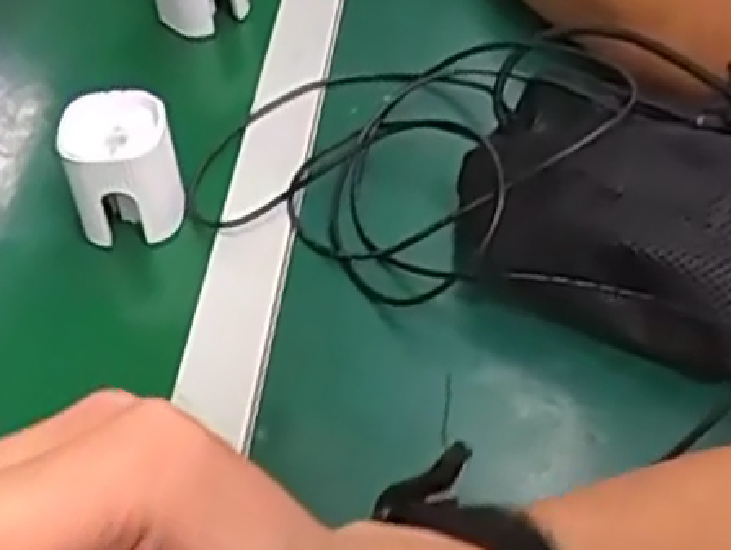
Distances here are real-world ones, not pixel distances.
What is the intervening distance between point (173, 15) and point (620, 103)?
1.117ft

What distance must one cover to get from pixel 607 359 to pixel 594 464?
6.5 centimetres

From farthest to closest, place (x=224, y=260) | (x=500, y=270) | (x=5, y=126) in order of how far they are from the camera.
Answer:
1. (x=5, y=126)
2. (x=224, y=260)
3. (x=500, y=270)

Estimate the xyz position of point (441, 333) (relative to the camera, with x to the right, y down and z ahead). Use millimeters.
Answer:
(38, 29, 559)

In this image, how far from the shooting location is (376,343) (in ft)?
1.83

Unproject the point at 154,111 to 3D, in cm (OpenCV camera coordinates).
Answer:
(-11.5, -8.8, 60.9)

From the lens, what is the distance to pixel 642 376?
53.2cm

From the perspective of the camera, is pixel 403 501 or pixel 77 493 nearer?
pixel 77 493

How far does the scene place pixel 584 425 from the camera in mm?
512

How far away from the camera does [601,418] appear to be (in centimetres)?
51.8

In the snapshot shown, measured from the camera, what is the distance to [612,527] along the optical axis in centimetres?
31.0

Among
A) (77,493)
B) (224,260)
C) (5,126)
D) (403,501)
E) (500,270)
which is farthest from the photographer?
(5,126)

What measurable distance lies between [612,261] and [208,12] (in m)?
0.37

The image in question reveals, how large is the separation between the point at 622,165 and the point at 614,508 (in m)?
0.24

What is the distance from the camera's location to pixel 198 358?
21.38 inches

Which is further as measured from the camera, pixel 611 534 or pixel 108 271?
pixel 108 271

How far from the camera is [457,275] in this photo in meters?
0.55

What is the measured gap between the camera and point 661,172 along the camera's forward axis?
0.53 metres

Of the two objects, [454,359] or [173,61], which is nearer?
[454,359]

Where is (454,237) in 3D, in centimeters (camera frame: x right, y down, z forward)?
(4.4, -1.8, 55.5)

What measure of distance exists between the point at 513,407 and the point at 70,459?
338 millimetres

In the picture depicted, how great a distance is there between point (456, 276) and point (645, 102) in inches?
4.92

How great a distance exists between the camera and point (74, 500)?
19.5 cm
